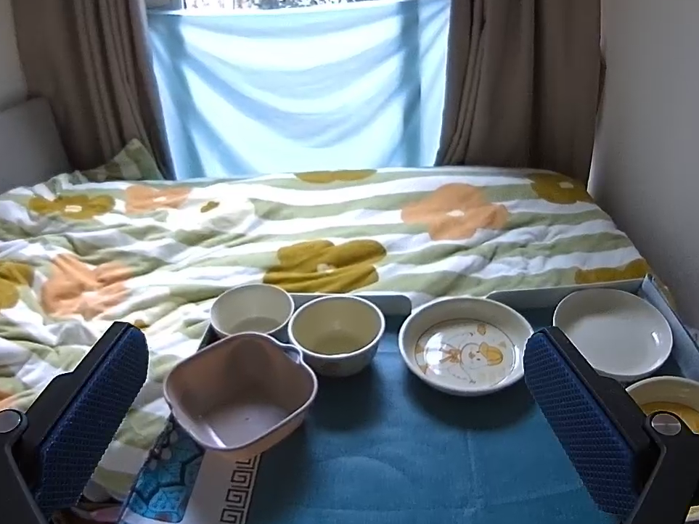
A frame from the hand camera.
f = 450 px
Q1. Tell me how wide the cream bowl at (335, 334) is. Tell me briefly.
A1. Something like 11.3 centimetres.

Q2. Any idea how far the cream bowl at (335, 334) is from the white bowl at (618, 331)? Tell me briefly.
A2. Somewhere around 39.2 centimetres.

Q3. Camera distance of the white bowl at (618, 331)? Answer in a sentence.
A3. It's roughly 51.3 centimetres from the lens.

